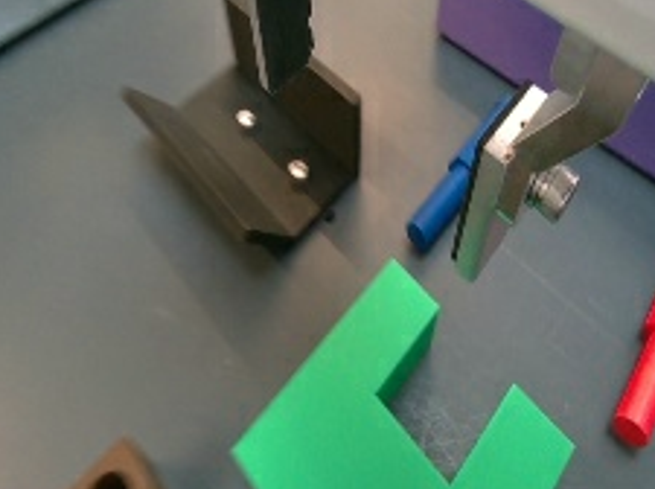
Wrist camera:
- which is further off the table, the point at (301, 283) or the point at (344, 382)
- It's the point at (344, 382).
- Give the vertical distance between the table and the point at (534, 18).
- Its height is 43 mm.
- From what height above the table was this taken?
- It's 217 mm up.
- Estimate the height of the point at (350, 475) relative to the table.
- It's 30 mm up.
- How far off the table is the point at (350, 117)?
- It's 40 mm up.
